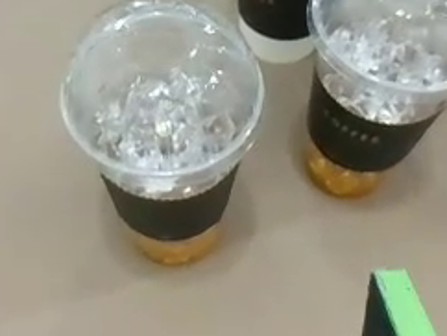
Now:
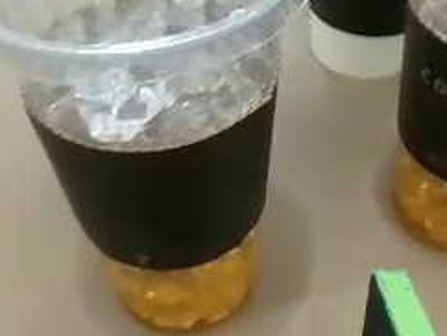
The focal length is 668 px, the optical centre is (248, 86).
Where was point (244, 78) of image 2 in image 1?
[230, 160]
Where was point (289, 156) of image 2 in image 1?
hidden
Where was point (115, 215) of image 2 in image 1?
[151, 220]
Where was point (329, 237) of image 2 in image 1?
[263, 192]
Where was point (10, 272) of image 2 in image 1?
[54, 236]
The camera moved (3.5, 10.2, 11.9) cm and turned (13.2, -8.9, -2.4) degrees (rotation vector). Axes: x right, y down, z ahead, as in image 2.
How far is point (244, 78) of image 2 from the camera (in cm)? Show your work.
Match in image 1: (230, 160)
Lens distortion: small
Without the rotation = (230, 160) rotated by (-13.2, 8.9, 2.4) degrees = (330, 326)
Disparity in y = 326 − 78 = 248 px
Pixels from centre = 326 − 86 = 240 px
Depth = (focal length × move down − pixels from centre × move ahead) / disparity = (668 × 10.2 − 240 × 11.9) / 248 = (6813.6 − 2856) / 248 = 3957.6 / 248 = 16.0 cm
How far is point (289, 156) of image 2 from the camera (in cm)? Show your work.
Match in image 1: hidden, so can't triangulate
Depth ≈ 31.5 cm
